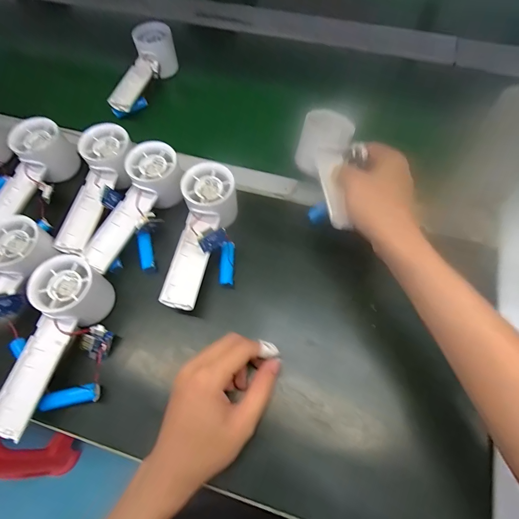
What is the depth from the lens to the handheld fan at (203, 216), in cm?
34.4
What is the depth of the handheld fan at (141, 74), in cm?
47.9
